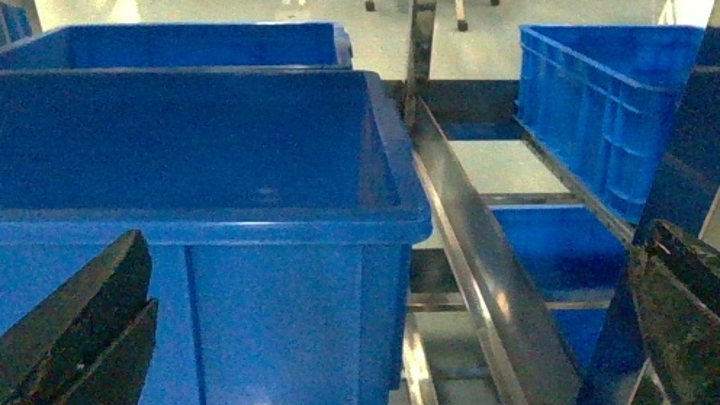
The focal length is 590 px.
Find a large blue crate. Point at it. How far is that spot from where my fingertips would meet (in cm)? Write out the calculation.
Where the fingertips would meet: at (396, 253), depth ≈ 10.0 cm
Large blue crate: at (314, 44), depth ≈ 97.6 cm
Ahead = object depth − fingertip depth = 97.6 − 10.0 = 87.6 cm
Right of the fingertips ≈ -6.1 cm
Down from the fingertips ≈ -14.9 cm
Total distance = √(ahead² + right² + down²) = √(87.6² + (-6.1)² + (-14.9)²) = 89.1 cm
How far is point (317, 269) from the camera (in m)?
0.335
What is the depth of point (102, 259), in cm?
8.9
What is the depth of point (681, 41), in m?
1.025
